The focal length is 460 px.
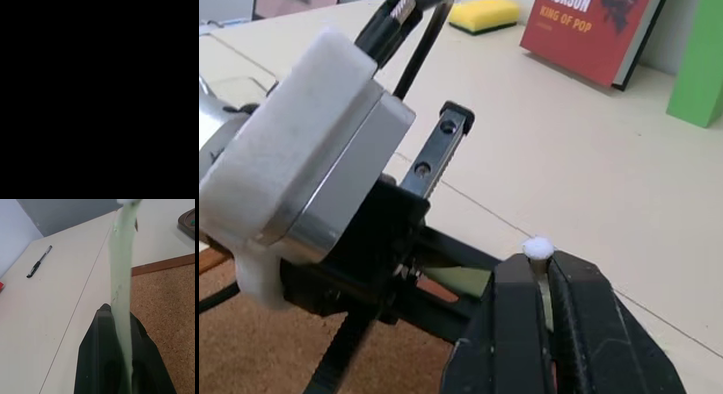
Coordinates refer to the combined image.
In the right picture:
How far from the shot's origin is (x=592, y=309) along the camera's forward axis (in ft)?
0.226

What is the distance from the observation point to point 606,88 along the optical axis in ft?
1.831

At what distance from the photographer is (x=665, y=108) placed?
0.521m

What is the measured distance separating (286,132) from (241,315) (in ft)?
0.675

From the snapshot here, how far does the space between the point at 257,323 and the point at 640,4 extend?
1.583ft

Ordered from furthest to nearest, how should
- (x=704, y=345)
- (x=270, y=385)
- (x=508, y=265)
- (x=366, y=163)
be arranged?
1. (x=704, y=345)
2. (x=270, y=385)
3. (x=366, y=163)
4. (x=508, y=265)

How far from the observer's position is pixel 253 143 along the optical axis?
0.316 feet

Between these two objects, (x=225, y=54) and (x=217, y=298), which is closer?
(x=217, y=298)

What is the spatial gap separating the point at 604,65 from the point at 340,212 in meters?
0.501

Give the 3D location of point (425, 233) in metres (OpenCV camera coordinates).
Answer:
(-0.011, 0.012, 0.150)

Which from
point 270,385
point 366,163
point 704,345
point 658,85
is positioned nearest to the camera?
point 366,163

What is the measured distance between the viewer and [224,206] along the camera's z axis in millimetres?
96

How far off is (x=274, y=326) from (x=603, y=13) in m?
0.478

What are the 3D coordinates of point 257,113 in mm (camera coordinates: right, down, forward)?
(-42, -17, 98)

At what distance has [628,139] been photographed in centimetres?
46.3

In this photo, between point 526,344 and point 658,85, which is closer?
point 526,344

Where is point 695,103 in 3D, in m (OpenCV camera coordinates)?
(0.251, -0.099, 0.479)

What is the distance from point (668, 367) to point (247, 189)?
0.084 metres

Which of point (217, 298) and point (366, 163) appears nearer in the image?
point (366, 163)

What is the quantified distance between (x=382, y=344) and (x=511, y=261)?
18.2 cm

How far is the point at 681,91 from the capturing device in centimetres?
48.5

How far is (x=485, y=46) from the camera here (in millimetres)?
660

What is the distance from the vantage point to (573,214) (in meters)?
0.361
